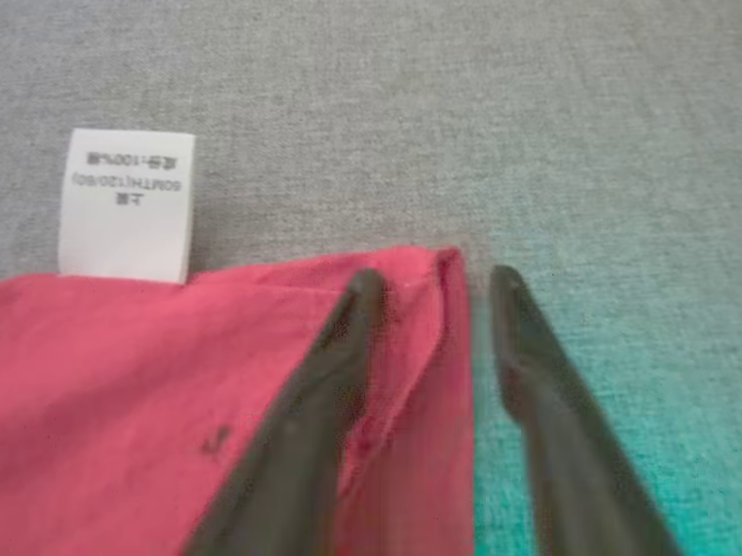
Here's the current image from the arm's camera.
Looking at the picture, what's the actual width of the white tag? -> 0.028 m
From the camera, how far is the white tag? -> 0.103 m
